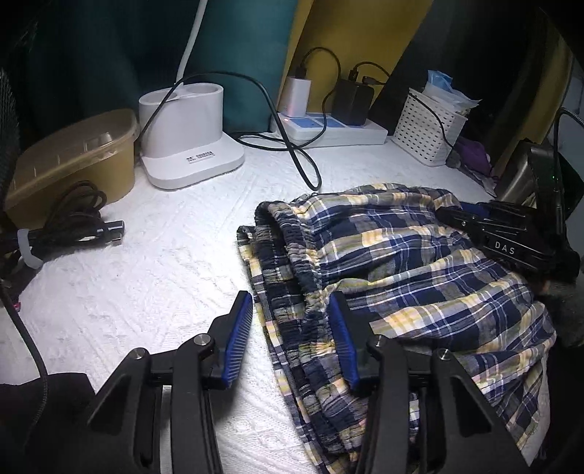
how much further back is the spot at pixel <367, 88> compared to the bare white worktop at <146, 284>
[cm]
Measured from the camera, the spot at pixel <367, 88> sits behind the bare white worktop at <146, 284> by 13.3 centimetres.
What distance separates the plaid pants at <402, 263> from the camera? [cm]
Measured from the camera, the plaid pants at <402, 263> is 12.9 centimetres away.
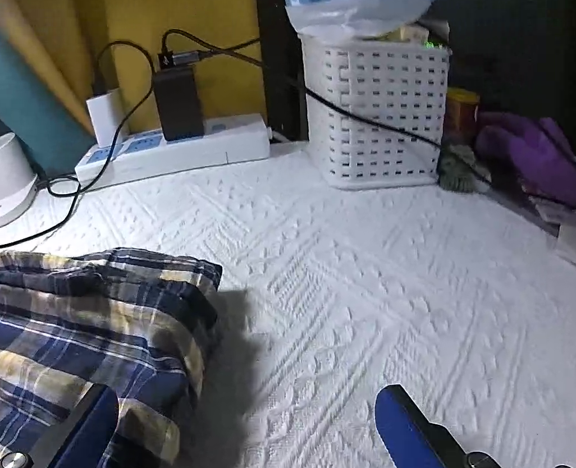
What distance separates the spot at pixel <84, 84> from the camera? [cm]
Measured from the camera, the spot at pixel <84, 84> is 28.7 centimetres away.
